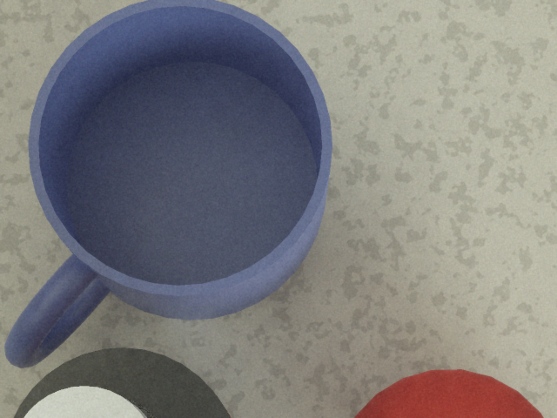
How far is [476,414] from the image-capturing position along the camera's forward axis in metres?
0.566

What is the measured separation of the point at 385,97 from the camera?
64.1cm

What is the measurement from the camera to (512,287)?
2.072ft

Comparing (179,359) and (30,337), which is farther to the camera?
(179,359)

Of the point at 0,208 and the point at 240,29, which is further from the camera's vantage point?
the point at 0,208

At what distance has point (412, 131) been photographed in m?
0.639

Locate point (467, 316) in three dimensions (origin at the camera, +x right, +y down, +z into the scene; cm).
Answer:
(6.2, 3.5, 63.0)

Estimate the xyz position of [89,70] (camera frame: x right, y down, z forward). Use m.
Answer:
(-0.058, -0.042, 0.593)

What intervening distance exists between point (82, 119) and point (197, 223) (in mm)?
50

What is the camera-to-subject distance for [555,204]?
636 mm

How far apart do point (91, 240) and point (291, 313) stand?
0.070 m

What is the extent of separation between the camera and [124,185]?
633 mm

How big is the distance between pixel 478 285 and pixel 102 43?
0.149 m

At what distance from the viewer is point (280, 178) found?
0.633 meters

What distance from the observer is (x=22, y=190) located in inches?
25.06

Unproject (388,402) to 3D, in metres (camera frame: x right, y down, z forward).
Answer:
(0.033, 0.058, 0.577)

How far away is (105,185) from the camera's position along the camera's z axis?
0.633 metres

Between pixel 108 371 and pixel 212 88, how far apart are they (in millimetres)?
186

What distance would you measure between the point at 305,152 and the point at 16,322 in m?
0.120

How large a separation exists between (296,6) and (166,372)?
0.202 meters

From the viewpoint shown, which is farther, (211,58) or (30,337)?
(211,58)
